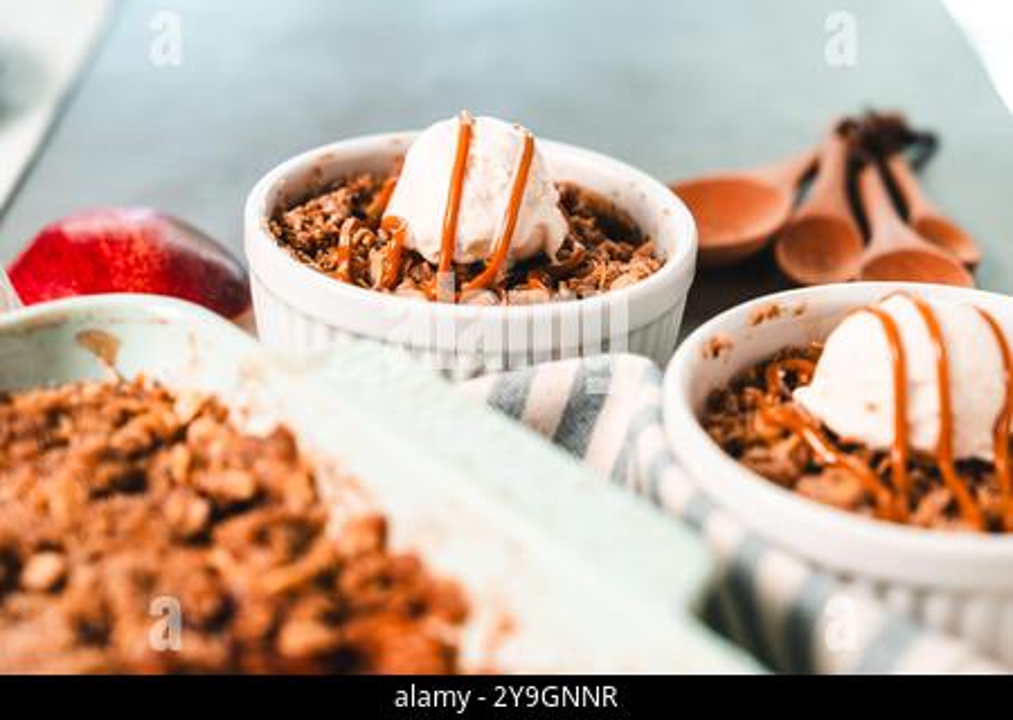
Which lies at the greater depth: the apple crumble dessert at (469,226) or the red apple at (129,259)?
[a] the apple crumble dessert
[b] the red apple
b
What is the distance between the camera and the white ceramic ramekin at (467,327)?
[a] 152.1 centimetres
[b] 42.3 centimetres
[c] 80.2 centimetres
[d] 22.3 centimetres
b
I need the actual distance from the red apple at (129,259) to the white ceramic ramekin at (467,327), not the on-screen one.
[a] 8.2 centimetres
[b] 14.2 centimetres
b
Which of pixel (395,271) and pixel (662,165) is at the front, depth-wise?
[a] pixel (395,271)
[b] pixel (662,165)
a
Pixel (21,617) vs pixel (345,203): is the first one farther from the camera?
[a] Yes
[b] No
b
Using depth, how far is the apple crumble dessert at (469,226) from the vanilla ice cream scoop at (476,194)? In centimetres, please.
0.8 centimetres
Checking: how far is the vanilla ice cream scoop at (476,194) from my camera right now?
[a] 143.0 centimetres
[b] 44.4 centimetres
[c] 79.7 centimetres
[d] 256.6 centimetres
b
